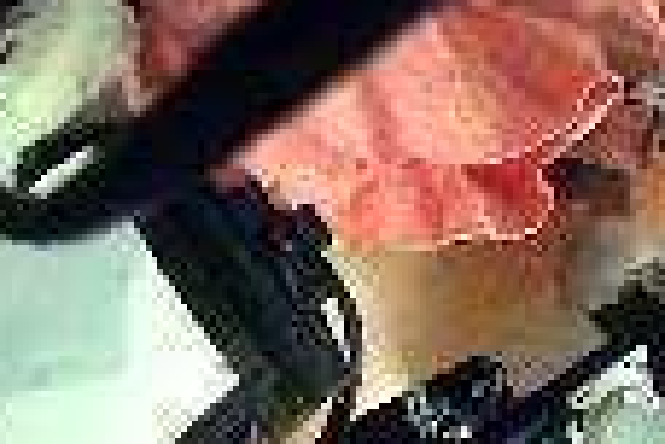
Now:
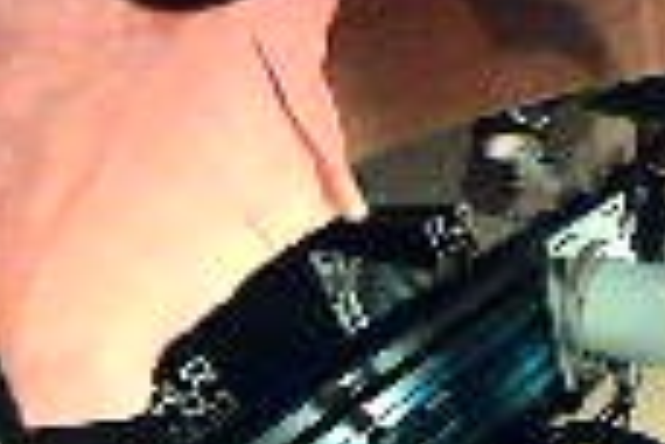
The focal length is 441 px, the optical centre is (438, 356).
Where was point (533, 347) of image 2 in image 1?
out of view
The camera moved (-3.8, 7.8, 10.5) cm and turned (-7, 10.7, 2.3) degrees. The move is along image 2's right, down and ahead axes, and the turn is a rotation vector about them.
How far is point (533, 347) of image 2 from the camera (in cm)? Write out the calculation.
In image 1: out of view, so can't triangulate
Estimated depth ≈ 39.4 cm
